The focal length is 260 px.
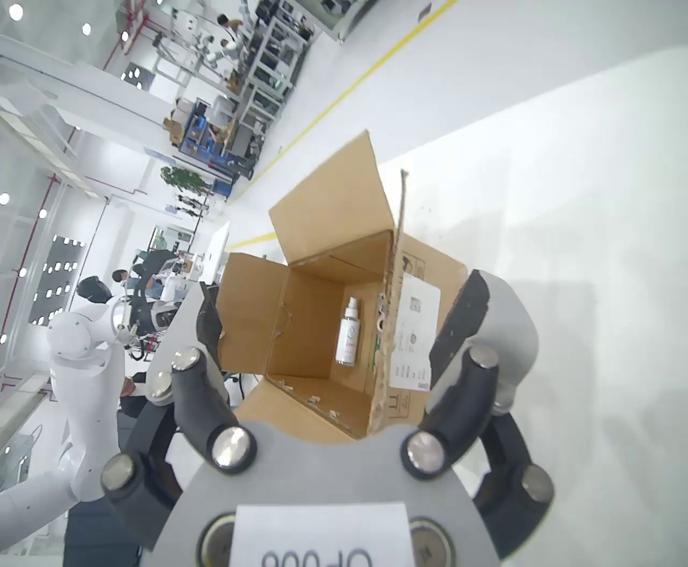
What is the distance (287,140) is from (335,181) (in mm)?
3923

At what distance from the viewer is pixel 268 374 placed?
1.599ft

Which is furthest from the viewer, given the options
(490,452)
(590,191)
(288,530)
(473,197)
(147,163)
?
(147,163)

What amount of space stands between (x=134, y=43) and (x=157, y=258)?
7.21m

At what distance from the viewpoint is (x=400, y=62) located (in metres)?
1.88

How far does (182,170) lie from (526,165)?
6.52 metres

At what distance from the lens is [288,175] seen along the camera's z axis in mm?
3252

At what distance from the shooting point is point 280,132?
13.823ft

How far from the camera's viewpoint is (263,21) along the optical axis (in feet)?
12.51

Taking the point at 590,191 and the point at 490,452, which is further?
the point at 590,191

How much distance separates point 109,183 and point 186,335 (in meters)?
7.85

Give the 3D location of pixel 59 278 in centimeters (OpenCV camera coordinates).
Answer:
(-633.1, 12.8, 550.8)

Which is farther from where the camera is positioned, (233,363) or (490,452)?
(233,363)

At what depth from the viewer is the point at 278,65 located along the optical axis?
4.24m

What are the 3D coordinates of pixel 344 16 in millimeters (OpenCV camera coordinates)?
(105, -2993, 2797)

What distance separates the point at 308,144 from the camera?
299.6 centimetres

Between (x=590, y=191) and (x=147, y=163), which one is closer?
(x=590, y=191)

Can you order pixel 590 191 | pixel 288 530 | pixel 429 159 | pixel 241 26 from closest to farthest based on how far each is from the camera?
1. pixel 288 530
2. pixel 590 191
3. pixel 429 159
4. pixel 241 26

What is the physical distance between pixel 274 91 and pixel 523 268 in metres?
5.35

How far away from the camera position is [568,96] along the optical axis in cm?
31.0

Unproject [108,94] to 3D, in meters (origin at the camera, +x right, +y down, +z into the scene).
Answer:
(-4.182, -3.297, 4.361)

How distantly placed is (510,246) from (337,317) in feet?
1.25

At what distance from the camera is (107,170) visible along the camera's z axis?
18.247 ft
